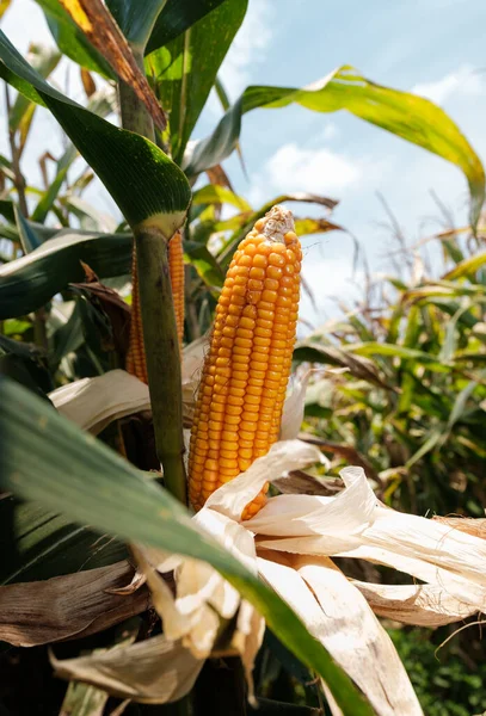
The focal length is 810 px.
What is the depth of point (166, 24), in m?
0.555
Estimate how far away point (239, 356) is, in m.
0.492
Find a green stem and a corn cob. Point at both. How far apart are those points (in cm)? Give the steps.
Green stem: pixel (158, 321), depth ≈ 47.3 cm
Corn cob: pixel (246, 359), depth ≈ 49.1 cm
Offset in the image plane ≈ 5.6 cm
Depth offset = 49.1 - 47.3 = 1.8 cm
Straight-line distance = √(offset in the image plane² + depth offset²) = √(5.6² + 1.8²) = 5.9 cm
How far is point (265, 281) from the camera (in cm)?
49.2
